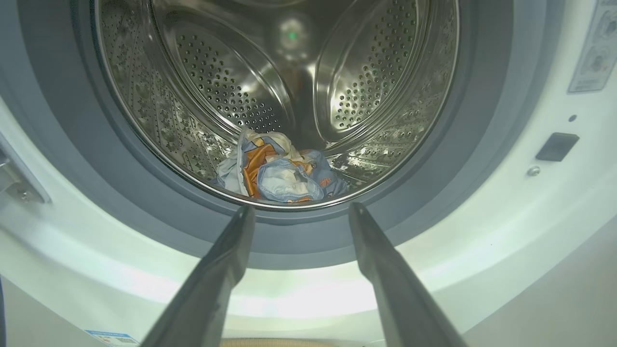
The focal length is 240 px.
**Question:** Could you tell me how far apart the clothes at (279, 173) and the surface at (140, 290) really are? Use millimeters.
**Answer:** Approximately 205 millimeters.

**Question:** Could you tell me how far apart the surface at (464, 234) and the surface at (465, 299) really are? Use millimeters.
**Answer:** Approximately 98 millimeters.

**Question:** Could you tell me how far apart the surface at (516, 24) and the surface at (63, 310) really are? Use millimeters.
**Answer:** Approximately 488 millimeters.

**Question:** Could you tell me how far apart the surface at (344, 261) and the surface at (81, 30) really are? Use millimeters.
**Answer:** Approximately 266 millimeters.

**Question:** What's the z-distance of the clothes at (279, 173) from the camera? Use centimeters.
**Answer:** The depth is 33.9 centimeters.

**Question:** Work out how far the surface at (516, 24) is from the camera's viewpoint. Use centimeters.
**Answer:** Roughly 10.1 centimeters from the viewpoint.

